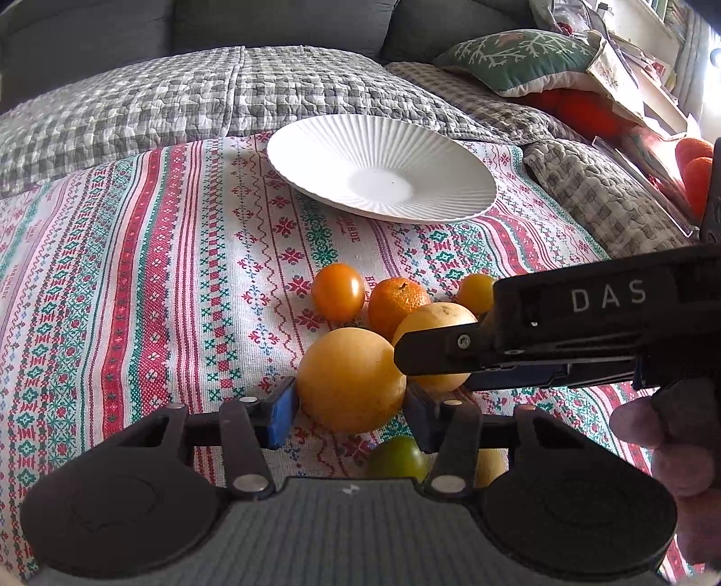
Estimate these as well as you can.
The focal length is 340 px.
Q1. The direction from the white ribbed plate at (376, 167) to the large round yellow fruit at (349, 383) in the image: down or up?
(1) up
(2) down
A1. 2

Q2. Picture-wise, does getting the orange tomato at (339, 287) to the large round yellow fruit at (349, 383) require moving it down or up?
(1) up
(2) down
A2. 2

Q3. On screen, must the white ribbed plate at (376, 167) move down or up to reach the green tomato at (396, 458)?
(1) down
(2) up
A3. 1

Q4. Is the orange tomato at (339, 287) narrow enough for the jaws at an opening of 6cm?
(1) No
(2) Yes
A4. 2

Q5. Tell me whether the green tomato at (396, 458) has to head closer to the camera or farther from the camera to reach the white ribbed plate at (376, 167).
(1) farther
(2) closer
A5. 1

